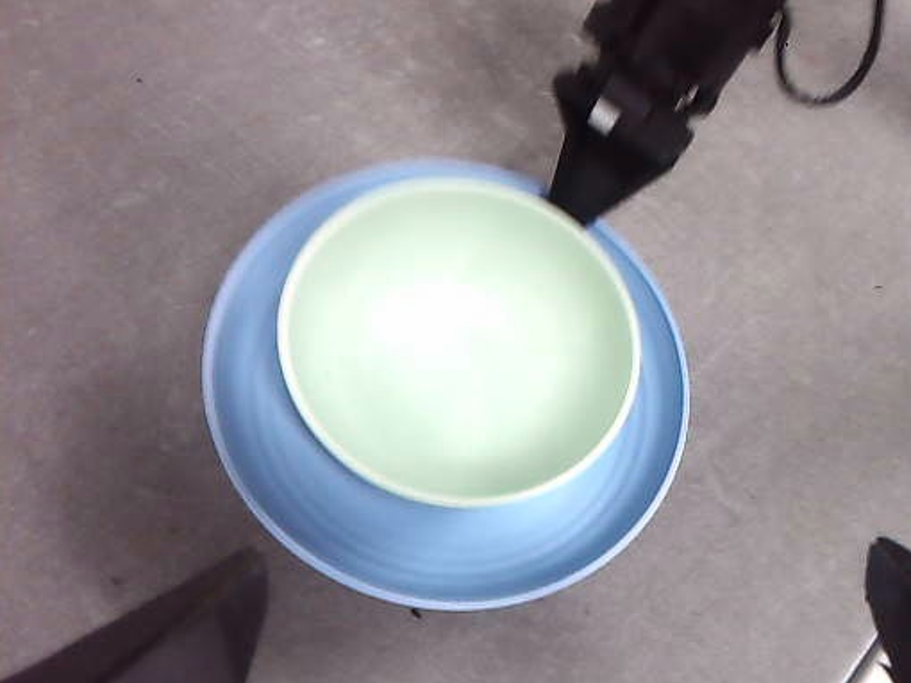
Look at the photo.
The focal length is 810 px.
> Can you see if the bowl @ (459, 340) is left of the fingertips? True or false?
true
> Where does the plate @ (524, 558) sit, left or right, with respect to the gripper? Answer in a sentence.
For alignment with the plate @ (524, 558), the direction of travel is left.
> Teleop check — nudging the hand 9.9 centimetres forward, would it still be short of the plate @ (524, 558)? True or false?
true
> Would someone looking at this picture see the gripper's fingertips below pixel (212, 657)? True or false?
False.
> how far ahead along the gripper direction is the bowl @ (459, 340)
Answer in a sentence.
The fingertips would draw even with the bowl @ (459, 340) after a forward move of 23.4 centimetres.
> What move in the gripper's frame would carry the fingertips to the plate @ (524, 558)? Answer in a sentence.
The gripper should go 1.9 centimetres to the left, 11.0 centimetres down and 16.9 centimetres forward.
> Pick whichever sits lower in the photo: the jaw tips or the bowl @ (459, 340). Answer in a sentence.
In the photo, the jaw tips appear lower than the bowl @ (459, 340).
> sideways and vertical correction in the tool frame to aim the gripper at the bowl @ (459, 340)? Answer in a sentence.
It's 5.0 centimetres to the left and 4.1 centimetres down in the gripper's frame.
